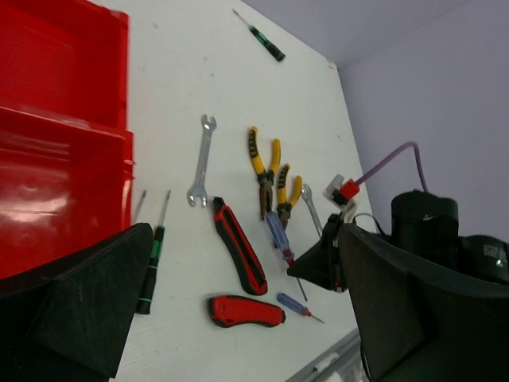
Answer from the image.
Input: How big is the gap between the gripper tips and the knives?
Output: The knives lies roughly 29.1 centimeters from the fingertips.
